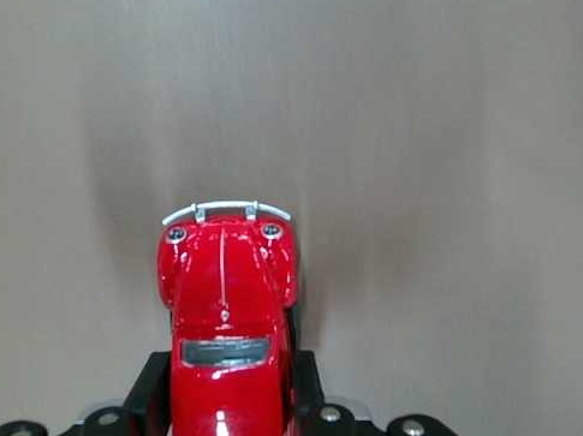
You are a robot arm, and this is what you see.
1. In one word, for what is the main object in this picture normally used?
Play
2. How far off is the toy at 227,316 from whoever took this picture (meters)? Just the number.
0.135
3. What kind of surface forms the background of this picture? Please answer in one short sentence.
The background is a smooth grey surface with a faintly brushed, reflective look.
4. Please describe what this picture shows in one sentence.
A shiny red toy car with a silver bumper is positioned between the black fingers of a gripper, in front of a plain grey surface.
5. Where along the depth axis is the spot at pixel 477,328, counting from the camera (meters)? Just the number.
0.168
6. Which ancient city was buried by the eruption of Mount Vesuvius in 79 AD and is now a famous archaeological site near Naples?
Pompeii
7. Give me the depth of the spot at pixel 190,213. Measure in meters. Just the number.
0.159
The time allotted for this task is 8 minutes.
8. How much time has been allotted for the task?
8 minutes
